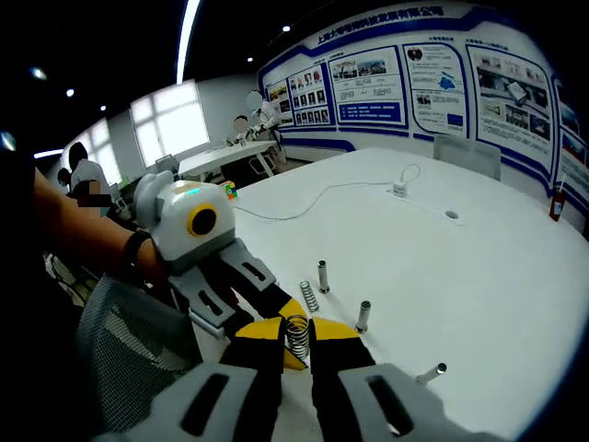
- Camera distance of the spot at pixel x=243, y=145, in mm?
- 2361 mm.
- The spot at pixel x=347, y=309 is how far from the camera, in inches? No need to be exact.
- 10 in.
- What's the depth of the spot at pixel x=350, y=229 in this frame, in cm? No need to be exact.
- 41 cm.
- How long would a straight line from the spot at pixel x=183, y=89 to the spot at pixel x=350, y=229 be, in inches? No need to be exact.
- 183 in.
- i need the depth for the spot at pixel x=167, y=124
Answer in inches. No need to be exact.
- 118 in.
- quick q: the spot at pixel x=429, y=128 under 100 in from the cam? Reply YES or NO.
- YES.
